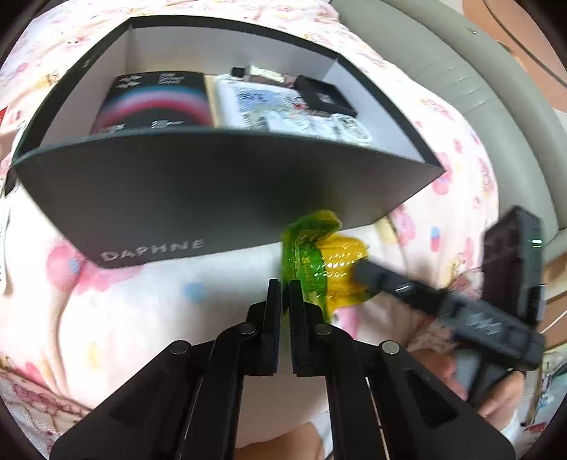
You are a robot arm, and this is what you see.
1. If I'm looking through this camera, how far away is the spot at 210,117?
Its depth is about 15.4 cm.
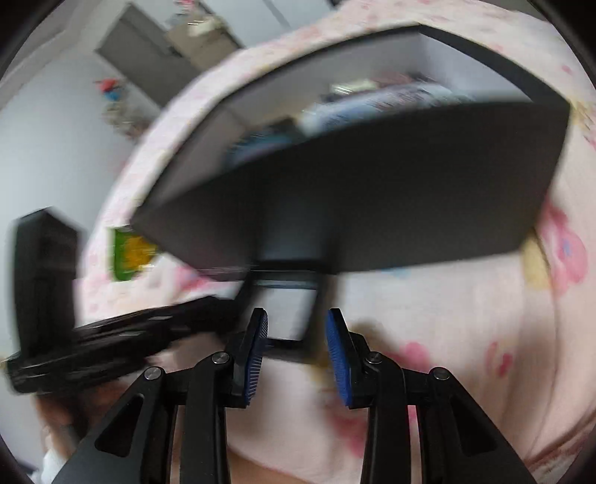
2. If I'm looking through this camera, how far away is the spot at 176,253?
Its depth is about 18.7 cm.
